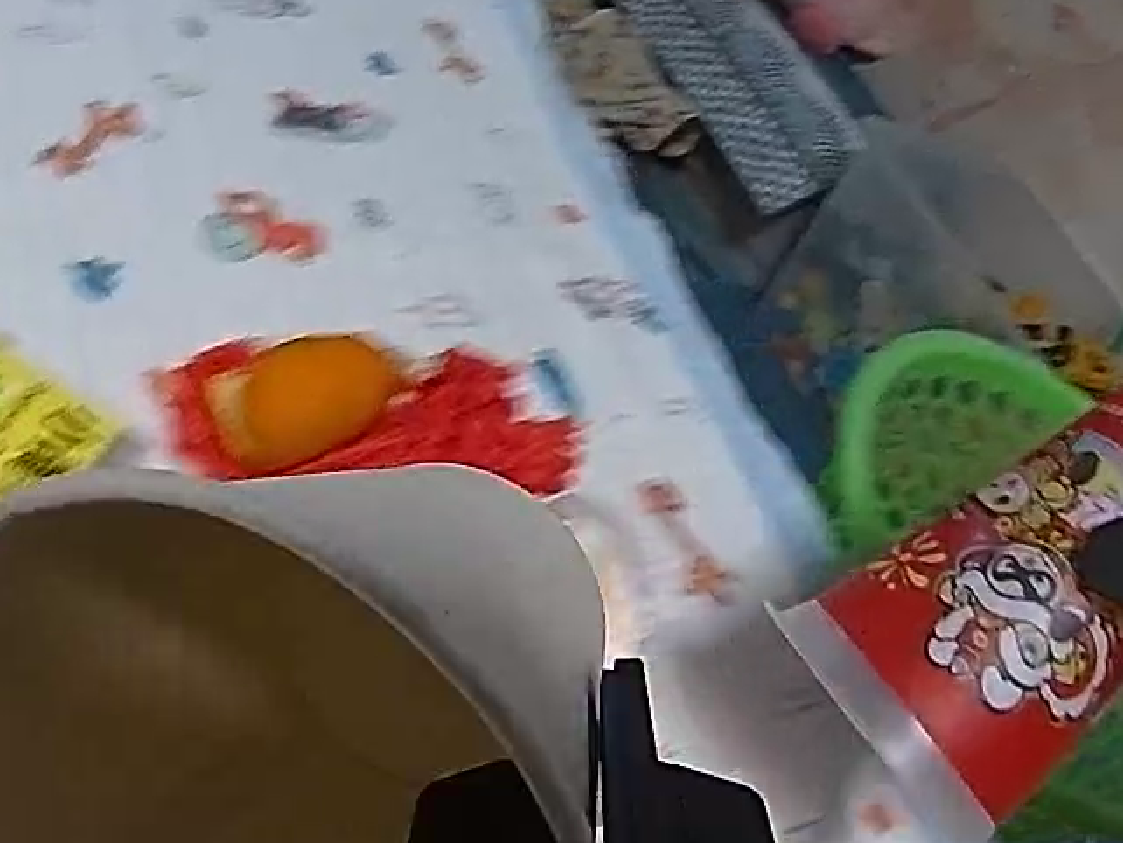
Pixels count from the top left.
Measured from the camera, is the white paper cup farther or closer than the red snack canister? Return JSON.
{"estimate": "closer"}
Look at the red wrapper: is the red snack canister to its left or its right in the photo? Return JSON.
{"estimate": "right"}
What depth direction, closer to the camera or farther from it, takes the orange seen at (313, 397) to the white paper cup? Return JSON.
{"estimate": "closer"}
From where the camera sits, is the red wrapper farther or closer than the white paper cup? Return JSON.
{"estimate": "farther"}
Toward the white paper cup: must the red snack canister shift left or right in the frame? Return JSON.
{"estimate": "left"}
